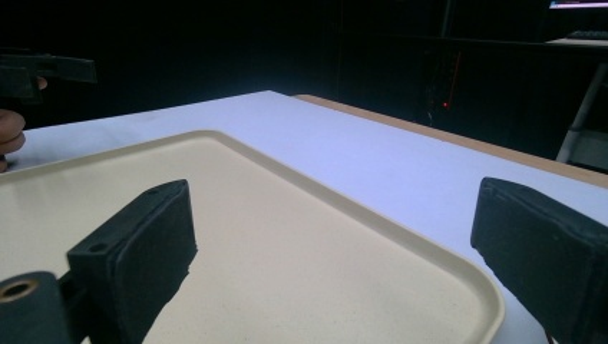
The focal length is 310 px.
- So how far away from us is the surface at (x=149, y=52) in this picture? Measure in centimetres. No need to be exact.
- 87 centimetres
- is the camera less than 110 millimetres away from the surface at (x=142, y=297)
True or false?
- true
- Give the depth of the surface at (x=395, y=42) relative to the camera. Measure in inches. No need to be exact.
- 48 inches
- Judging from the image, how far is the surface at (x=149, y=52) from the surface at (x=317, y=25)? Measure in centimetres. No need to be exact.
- 73 centimetres
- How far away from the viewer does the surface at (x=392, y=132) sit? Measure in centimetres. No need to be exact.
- 45 centimetres
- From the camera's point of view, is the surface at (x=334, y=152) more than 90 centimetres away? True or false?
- false
